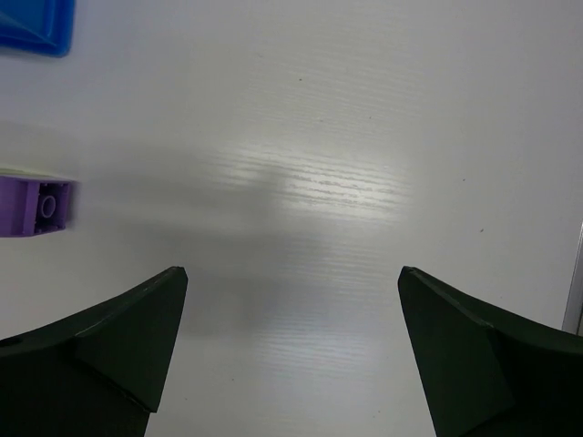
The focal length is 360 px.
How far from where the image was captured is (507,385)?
0.074 meters

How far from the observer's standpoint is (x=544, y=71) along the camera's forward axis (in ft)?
0.851

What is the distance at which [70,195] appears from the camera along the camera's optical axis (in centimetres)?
23.8

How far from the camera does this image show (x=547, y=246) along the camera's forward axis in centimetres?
27.3

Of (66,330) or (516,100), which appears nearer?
(66,330)

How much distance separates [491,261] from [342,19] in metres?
0.206

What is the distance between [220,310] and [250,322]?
0.023 meters

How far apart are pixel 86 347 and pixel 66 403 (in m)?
0.011

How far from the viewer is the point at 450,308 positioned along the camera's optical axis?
0.329ft

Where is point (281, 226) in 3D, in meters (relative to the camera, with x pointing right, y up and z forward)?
(-0.011, -0.002, 0.252)

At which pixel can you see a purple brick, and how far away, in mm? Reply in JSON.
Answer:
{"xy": [35, 207], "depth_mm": 193}

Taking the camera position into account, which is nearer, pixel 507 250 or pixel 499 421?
pixel 499 421

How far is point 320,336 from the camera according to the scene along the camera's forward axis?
0.860 feet

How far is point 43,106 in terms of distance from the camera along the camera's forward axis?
0.231 metres

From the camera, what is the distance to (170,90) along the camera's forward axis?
0.237 m

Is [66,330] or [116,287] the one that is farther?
[116,287]

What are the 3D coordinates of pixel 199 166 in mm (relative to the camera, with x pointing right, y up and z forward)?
(-67, 38, 243)

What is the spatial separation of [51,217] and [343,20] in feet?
0.751
